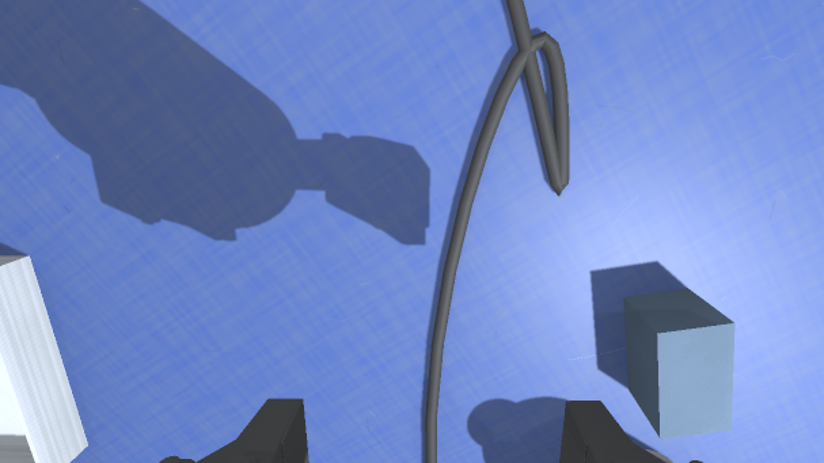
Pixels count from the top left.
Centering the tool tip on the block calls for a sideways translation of 10.3 centimeters right.
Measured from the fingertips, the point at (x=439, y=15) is 15.3 centimeters away.
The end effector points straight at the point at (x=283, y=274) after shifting 7.5 centimeters left and 1.1 centimeters up.
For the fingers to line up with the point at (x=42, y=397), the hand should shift 19.9 centimeters left.
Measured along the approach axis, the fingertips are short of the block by 5.4 centimeters.
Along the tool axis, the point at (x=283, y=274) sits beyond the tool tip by 9.1 centimeters.
